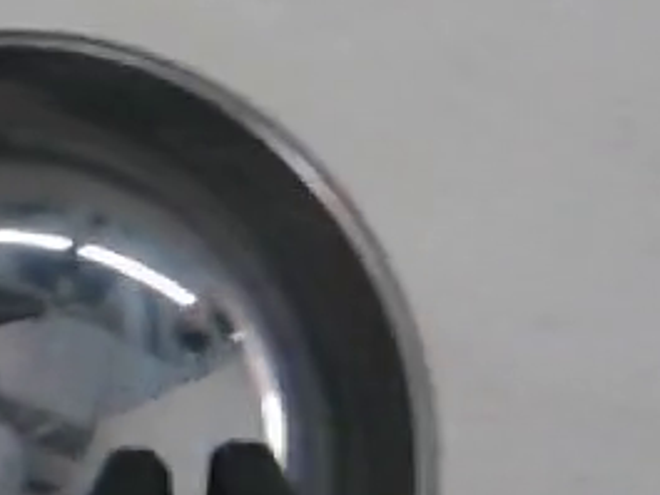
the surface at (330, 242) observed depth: 20.3 centimeters.
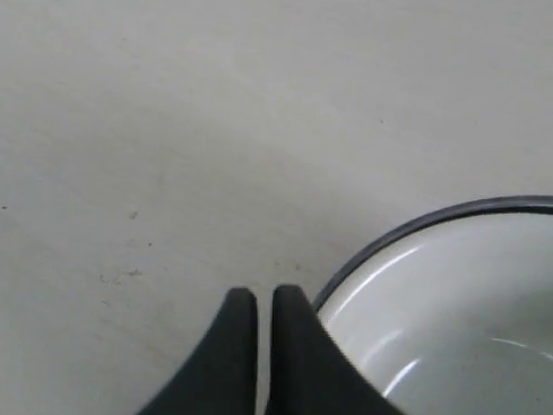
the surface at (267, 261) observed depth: 23.4 centimeters.
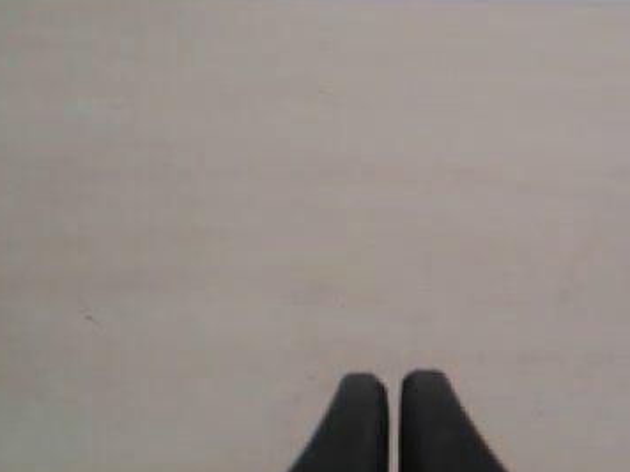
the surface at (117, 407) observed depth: 33.8 centimeters.
